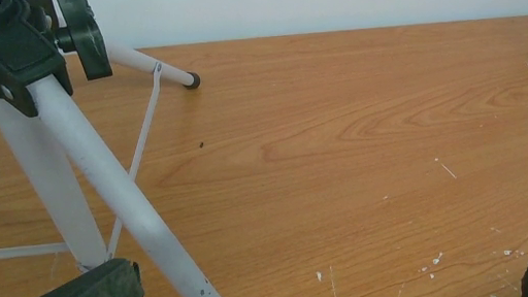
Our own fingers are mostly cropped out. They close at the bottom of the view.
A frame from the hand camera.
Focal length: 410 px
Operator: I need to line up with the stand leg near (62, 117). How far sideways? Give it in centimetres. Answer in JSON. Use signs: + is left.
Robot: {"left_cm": 9.7}
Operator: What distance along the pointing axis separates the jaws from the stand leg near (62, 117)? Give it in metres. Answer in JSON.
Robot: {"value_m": 0.062}
